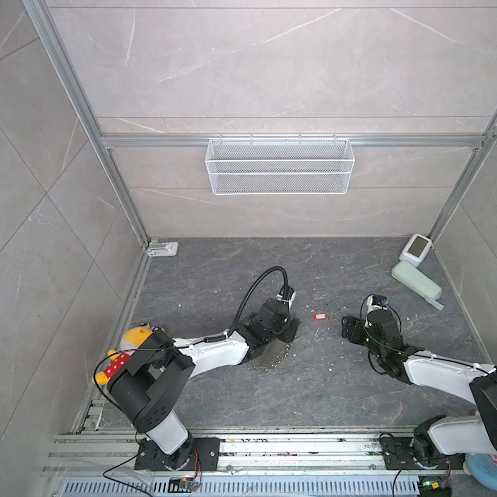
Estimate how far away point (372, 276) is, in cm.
111.8
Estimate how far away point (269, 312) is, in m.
0.687
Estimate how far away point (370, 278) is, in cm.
111.3
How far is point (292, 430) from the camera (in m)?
0.804
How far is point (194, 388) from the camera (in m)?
0.857
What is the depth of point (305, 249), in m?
1.206
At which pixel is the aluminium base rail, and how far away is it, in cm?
(343, 465), 74.1 cm
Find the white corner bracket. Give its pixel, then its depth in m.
(156, 248), 1.177 m
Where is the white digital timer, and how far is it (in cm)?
(415, 250), 114.2 cm
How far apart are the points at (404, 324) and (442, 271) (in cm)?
35.7
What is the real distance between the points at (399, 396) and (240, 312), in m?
0.533
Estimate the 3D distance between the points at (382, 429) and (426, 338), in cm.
32.7
